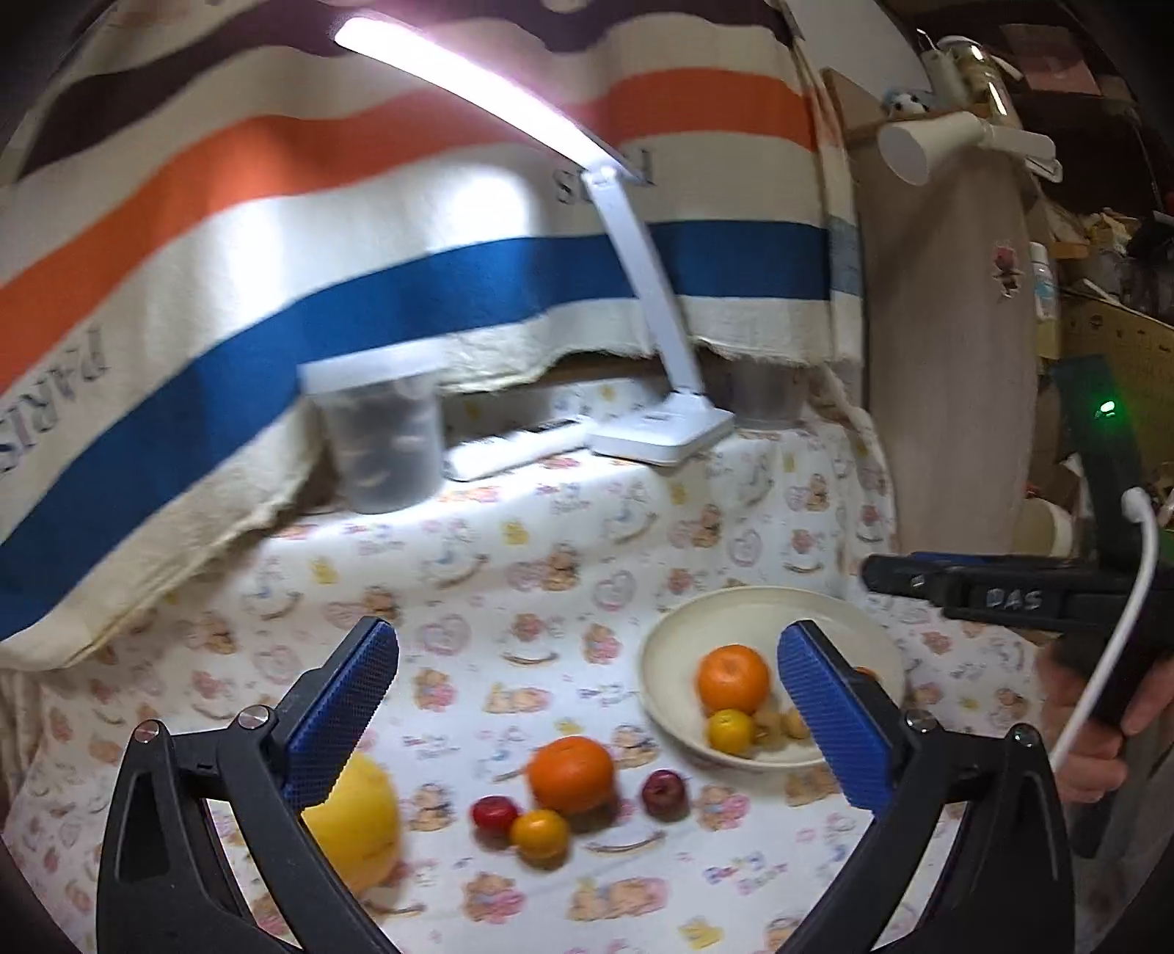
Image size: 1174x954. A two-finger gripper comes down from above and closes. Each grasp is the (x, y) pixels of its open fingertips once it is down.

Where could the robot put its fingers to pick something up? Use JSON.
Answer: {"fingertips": [[518, 777], [580, 857]]}

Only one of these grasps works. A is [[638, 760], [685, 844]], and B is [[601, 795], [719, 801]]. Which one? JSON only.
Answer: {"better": "A", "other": "blocked"}

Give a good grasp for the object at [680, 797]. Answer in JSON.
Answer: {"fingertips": [[655, 768], [668, 834]]}

